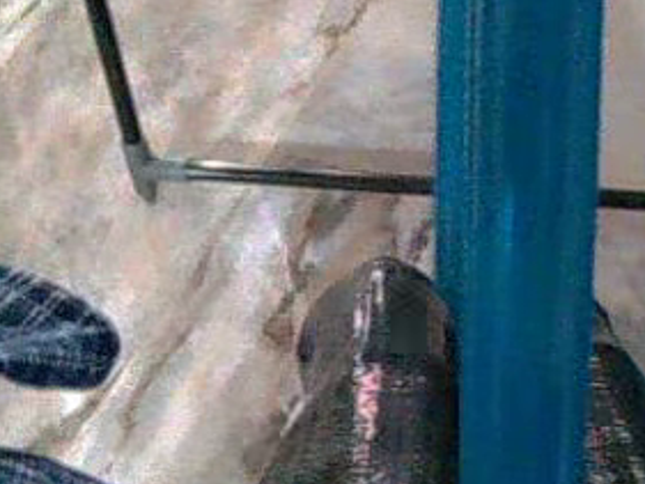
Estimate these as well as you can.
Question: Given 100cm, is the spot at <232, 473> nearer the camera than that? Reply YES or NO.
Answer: YES

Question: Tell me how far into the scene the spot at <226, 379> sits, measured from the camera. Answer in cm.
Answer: 79.5

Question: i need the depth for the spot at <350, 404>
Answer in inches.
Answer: 2.7

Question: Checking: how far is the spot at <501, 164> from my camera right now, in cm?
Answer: 5.7

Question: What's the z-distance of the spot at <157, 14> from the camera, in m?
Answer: 0.942

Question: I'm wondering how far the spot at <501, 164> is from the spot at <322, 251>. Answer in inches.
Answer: 30.5

